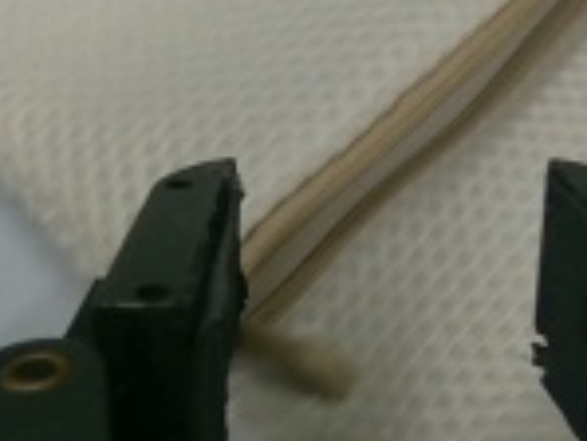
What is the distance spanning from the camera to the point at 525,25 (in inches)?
6.81

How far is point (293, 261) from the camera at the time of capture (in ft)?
0.458

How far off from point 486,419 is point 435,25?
3.33 inches

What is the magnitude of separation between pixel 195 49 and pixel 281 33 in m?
0.018

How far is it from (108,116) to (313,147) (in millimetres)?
41

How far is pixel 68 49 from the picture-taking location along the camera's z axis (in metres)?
0.175

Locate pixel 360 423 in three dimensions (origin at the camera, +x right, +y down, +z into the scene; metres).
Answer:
(0.010, 0.030, 0.129)

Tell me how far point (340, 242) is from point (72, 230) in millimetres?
47

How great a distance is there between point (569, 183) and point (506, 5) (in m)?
0.091

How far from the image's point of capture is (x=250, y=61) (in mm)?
172

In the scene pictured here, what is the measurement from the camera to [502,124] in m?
0.164

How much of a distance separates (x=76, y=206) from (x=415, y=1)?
0.081m

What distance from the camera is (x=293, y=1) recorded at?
18.0 centimetres

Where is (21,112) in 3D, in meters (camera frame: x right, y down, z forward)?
(-0.052, -0.021, 0.166)

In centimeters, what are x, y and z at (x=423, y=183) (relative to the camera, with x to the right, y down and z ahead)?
(2.4, -0.7, 15.5)

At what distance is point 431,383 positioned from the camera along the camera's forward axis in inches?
5.03

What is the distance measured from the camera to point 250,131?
16.2cm

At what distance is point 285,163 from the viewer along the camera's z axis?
15.5 centimetres
